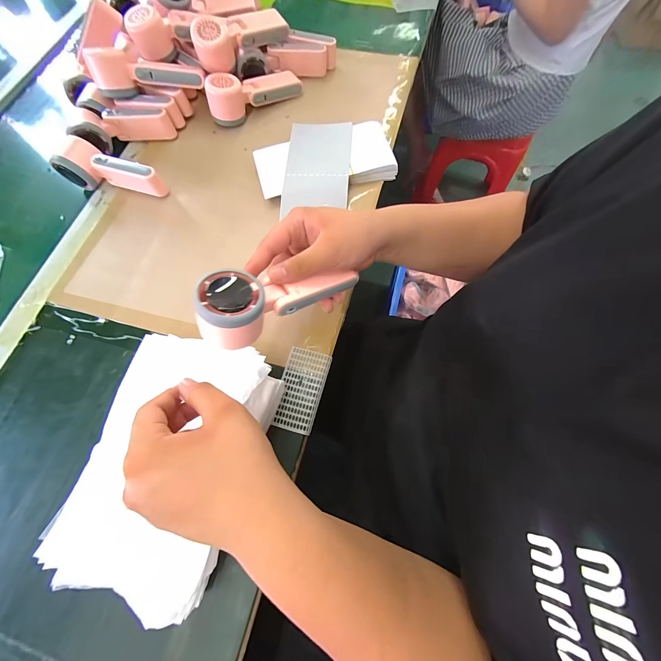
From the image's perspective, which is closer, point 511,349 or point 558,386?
point 558,386

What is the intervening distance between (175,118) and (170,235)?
227 millimetres

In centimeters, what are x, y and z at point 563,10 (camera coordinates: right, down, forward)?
(54.2, -74.6, 66.5)

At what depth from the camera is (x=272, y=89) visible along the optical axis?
1.612ft

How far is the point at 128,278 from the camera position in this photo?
400mm

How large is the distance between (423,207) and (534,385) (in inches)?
8.82

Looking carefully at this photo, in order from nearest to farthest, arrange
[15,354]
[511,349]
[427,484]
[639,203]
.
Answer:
[639,203]
[511,349]
[427,484]
[15,354]

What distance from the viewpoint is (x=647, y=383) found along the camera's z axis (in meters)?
0.158

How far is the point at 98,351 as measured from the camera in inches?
14.63

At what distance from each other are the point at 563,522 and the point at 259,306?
0.250 m

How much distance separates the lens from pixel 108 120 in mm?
459

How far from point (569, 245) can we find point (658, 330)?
0.087 m

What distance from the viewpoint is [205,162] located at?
48.2cm

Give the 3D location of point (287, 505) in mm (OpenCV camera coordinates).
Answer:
(-28, 114, 187)

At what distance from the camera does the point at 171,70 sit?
1.471 feet

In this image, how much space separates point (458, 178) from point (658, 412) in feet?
4.919

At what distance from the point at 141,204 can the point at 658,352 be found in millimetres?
595

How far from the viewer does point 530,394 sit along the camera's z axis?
21.8 cm

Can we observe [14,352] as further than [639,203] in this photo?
Yes

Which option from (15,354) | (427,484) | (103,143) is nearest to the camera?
(427,484)

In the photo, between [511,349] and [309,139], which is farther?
[309,139]

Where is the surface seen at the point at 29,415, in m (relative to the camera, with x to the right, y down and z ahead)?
(-0.369, 0.104, 0.349)

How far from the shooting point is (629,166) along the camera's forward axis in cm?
20.2
